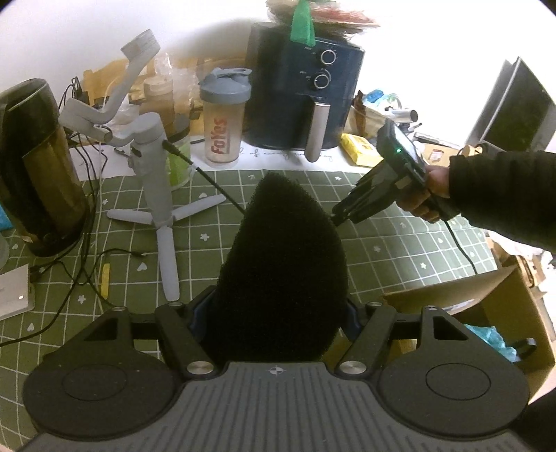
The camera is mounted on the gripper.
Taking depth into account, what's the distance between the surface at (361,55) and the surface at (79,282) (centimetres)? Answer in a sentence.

The segment joining the surface at (361,55) and the surface at (79,282) has a length of 67 centimetres.

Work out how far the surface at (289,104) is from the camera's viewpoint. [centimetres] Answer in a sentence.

Along the camera's viewing axis, the surface at (289,104) is 49 centimetres out.

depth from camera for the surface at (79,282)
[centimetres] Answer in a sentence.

The z-distance from the camera to the surface at (79,282) is 30 centimetres.

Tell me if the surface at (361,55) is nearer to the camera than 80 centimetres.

yes

